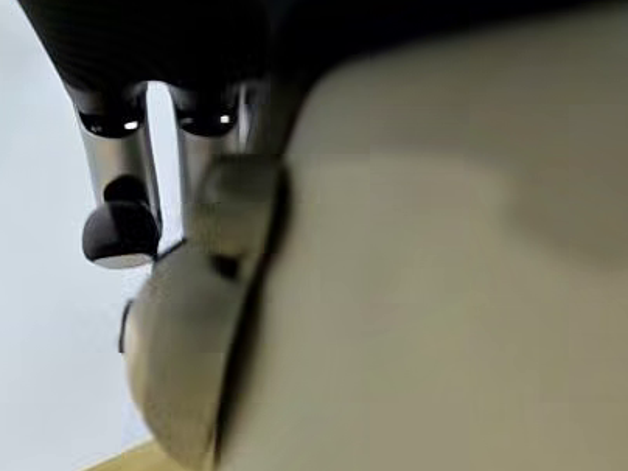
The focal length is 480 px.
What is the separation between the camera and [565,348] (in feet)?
0.136

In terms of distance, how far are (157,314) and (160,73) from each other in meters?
0.050

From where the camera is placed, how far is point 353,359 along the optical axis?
0.050 metres

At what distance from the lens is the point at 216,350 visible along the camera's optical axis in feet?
0.191

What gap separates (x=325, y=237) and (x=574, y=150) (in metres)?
0.024

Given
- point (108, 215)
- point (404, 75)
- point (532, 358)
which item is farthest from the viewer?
point (108, 215)

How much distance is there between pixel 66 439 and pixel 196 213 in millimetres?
174

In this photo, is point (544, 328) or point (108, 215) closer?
point (544, 328)

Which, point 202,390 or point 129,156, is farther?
point 129,156

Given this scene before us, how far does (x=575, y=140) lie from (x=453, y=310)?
0.062 ft

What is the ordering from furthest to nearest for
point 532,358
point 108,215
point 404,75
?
point 108,215, point 404,75, point 532,358

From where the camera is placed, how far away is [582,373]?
0.041 m

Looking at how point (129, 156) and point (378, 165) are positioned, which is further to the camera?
point (129, 156)

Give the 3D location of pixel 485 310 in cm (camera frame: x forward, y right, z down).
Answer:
(4.5, 1.6, 0.7)

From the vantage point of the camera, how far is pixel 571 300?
42 mm

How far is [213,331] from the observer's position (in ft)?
0.194

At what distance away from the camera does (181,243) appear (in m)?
0.073

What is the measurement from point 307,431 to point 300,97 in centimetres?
4.9

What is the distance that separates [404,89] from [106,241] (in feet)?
0.292

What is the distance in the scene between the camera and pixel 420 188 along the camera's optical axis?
5.3 centimetres

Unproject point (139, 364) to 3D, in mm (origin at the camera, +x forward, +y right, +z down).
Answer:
(71, -27, 20)

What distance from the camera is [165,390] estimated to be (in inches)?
2.33

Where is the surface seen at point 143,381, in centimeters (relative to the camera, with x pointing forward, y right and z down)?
(6.7, -2.5, 2.1)
